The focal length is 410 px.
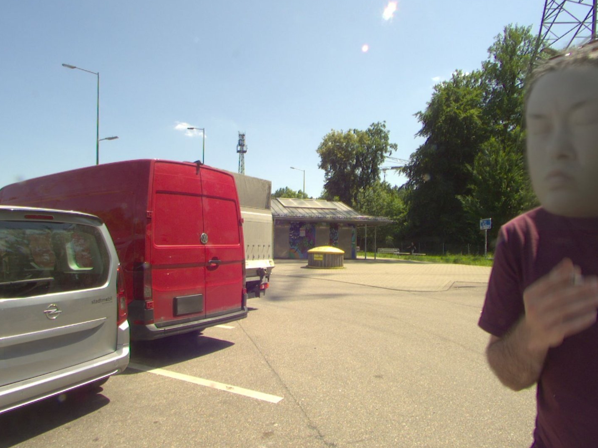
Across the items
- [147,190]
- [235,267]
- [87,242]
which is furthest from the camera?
[235,267]

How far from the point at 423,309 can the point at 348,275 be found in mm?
8883

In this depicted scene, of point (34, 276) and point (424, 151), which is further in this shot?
point (424, 151)

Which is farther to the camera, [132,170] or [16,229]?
[132,170]

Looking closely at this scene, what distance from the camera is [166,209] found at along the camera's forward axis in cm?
500

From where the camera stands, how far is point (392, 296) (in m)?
11.9

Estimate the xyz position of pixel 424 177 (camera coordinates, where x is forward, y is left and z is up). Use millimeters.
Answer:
(51362, -15220, 5388)

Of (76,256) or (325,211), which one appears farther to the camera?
(325,211)

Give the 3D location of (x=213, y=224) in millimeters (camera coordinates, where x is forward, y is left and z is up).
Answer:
(5633, 1188, -13)

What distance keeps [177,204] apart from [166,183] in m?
0.29

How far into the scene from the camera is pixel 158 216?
4.91m

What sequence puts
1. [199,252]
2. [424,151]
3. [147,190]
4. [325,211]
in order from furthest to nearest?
[424,151], [325,211], [199,252], [147,190]

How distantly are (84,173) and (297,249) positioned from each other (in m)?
24.2

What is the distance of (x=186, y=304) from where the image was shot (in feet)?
16.9

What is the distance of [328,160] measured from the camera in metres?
68.7

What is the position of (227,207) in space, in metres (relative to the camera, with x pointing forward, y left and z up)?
(5.94, 1.04, 0.23)

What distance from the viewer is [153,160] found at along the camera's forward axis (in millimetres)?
4931

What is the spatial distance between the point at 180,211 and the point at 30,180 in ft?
10.8

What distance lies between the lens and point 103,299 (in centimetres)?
364

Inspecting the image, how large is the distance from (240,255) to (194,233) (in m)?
1.00

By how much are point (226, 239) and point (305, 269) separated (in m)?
14.9

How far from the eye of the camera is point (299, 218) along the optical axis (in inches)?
1089

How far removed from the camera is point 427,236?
5534cm
